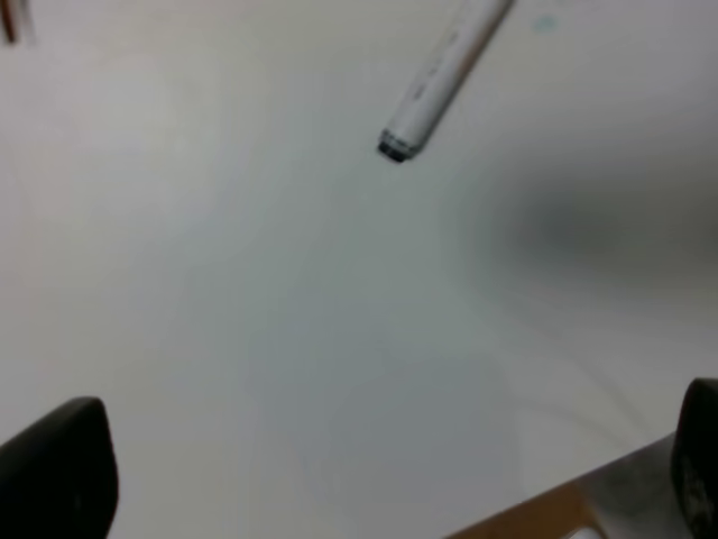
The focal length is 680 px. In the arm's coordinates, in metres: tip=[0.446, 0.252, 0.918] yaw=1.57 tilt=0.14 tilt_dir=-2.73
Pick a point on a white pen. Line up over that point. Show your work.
White pen: at (424, 103)
Spot straight below the gripper: (394, 234)
Gap right in the picture ≈ 0.012 m
Gap up in the picture ≈ 0.054 m
Picture right, in the arm's axes = (cos(yaw), sin(yaw)) = (cos(1.57), sin(1.57)) = (0.001, 1.000)
Picture up, in the arm's axes = (-sin(yaw), cos(yaw)) = (-1.000, 0.001)
Move = gap right · picture right + gap up · picture up = 0.012 · (0.001, 1.000) + 0.054 · (-1.000, 0.001) = (-0.054, 0.012) m
Target = tip + move = (0.446, 0.252) + (-0.054, 0.012) = (0.392, 0.264) m
Distance to move = √((-0.054)² + 0.012²) = 0.055 m
Lined up before the move (within 0.02 m)? 0.055 ≥ 0.02, so no
